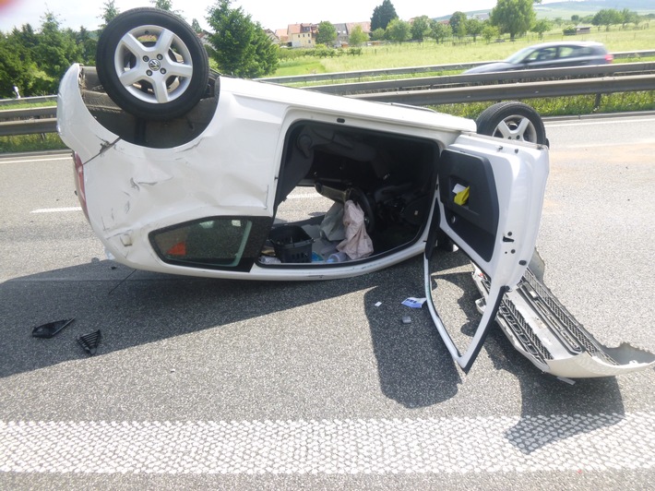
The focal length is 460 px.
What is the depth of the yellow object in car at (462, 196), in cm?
292.9
